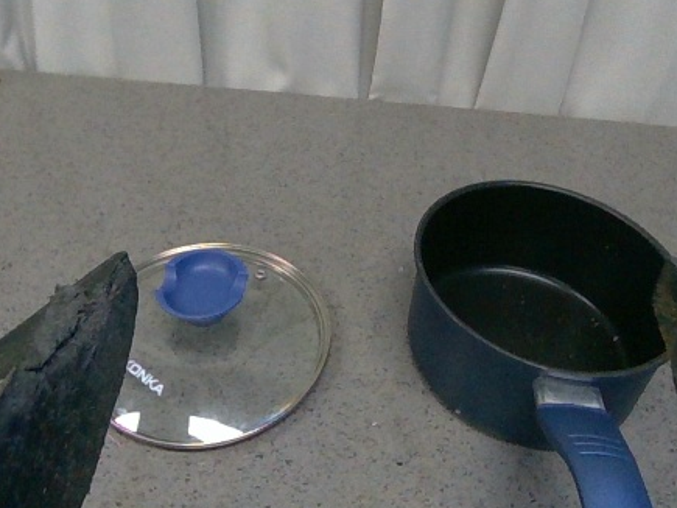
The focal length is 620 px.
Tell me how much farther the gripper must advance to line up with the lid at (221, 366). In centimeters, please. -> Something like 20.9 centimeters.
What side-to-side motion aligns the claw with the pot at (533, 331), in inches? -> Close to 5.2 inches to the right.
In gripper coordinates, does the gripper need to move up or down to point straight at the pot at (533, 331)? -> You'd move down.
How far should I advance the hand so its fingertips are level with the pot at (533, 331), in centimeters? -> I'd say 24.5 centimeters.
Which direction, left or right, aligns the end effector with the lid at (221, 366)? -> Confirmed: left.
